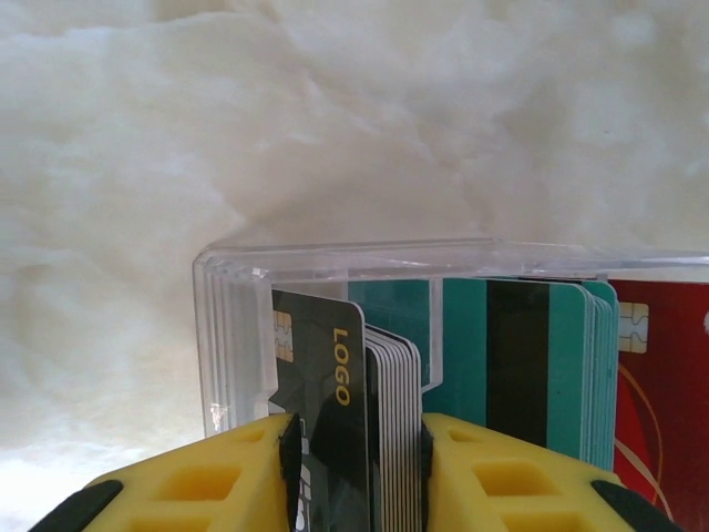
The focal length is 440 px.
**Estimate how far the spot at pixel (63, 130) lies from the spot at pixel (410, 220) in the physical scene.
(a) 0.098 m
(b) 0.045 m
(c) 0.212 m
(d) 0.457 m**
(a)

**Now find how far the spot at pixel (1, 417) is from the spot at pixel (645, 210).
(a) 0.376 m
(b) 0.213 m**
(b)

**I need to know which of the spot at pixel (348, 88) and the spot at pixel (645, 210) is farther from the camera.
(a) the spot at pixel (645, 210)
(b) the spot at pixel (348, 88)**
(a)

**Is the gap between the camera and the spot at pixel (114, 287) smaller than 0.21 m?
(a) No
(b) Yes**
(b)

